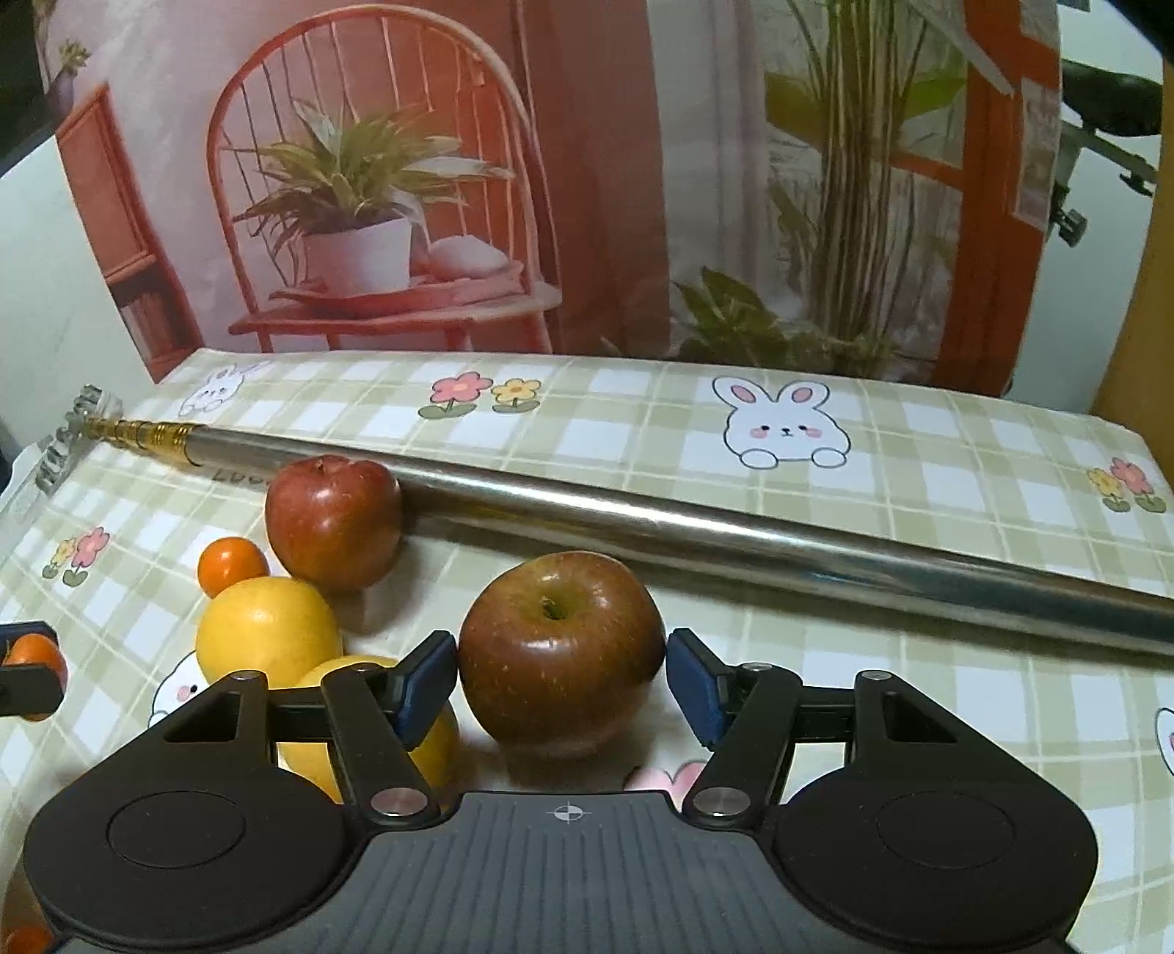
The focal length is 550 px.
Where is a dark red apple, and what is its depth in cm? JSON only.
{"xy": [560, 650], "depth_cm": 12.2}
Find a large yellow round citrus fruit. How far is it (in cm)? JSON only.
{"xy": [271, 624], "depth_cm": 17.1}
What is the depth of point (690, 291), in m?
0.495
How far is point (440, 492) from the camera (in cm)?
24.3
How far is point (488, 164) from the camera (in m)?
0.437
